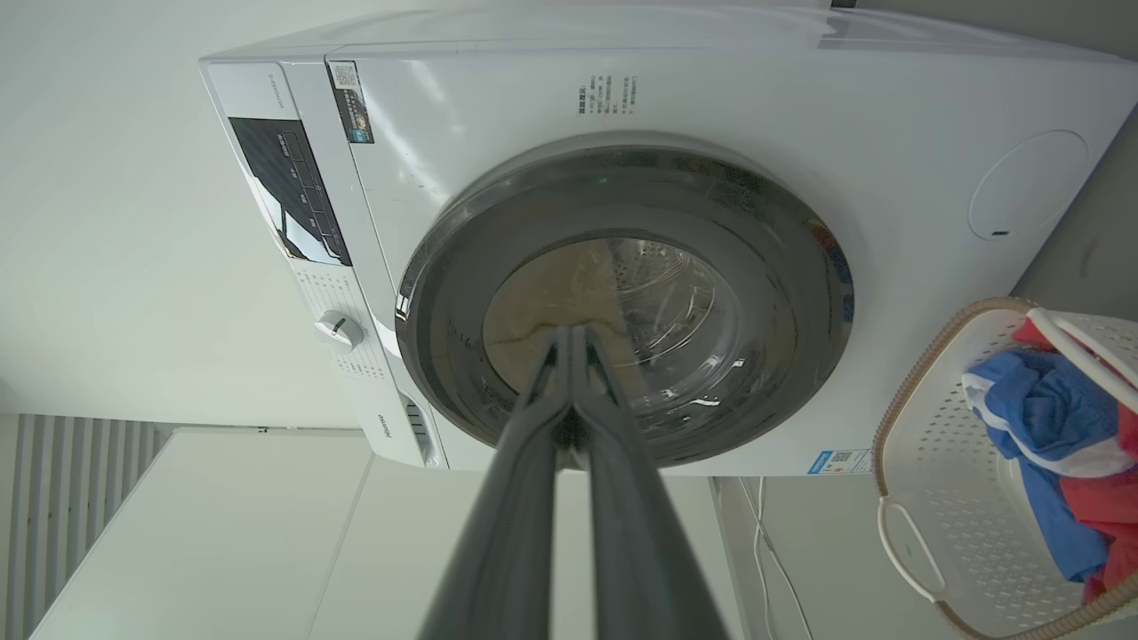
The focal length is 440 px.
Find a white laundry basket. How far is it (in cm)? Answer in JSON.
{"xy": [949, 485], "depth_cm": 50.9}
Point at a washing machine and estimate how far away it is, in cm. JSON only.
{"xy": [733, 183], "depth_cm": 34.6}
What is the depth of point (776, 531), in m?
1.134
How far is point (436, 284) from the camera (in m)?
0.420
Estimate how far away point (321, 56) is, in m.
0.345
